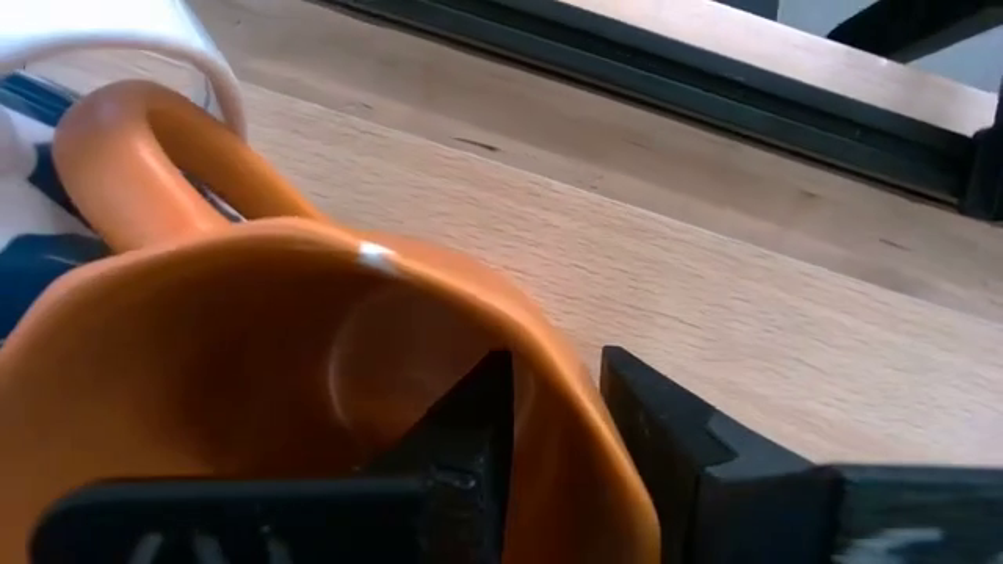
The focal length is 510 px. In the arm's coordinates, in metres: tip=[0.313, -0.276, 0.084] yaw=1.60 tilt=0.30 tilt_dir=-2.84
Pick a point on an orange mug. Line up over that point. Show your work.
Orange mug: at (242, 351)
Spot straight below the gripper: (558, 333)
Offset right in the picture ≈ -0.064 m
Offset up in the picture ≈ 0.005 m (measured in the arm's xy plane; from this camera angle, the point appears below the landing spot)
Picture right, in the arm's axes = (cos(yaw), sin(yaw)) = (cos(1.60), sin(1.60)) = (-0.029, 1.000)
Picture up, in the arm's axes = (-sin(yaw), cos(yaw)) = (-1.000, -0.029)
Move = offset right · picture right + offset up · picture up = -0.064 · (-0.029, 1.000) + 0.005 · (-1.000, -0.029) = (-0.003, -0.064) m
Goal = tip + move = (0.313, -0.276) + (-0.003, -0.064) = (0.310, -0.340) m
Length of the move = √((-0.003)² + (-0.064)²) = 0.064 m
Lined up to begin with (within 0.02 m)? 0.064 ≥ 0.02, so no
